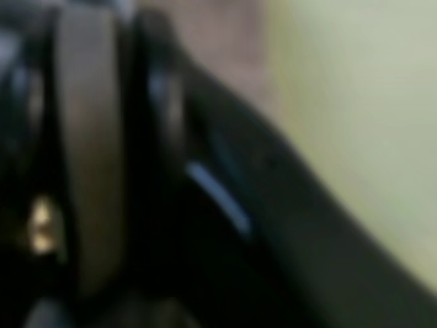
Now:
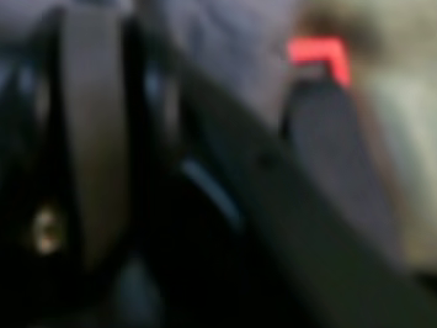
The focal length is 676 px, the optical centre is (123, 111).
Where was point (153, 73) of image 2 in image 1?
on the gripper
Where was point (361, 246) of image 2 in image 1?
on the gripper
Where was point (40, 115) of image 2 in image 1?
on the gripper
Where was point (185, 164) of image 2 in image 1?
on the gripper
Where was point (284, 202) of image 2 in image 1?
on the gripper
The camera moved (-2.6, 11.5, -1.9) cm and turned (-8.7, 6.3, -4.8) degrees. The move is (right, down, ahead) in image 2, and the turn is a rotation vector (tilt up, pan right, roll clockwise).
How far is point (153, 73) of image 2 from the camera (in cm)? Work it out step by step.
Match in image 1: it moves with the camera, so can't triangulate
Estimated depth ~ 9.9 cm
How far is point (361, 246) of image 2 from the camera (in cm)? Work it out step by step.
Match in image 1: it moves with the camera, so can't triangulate
Estimated depth ~ 7.0 cm
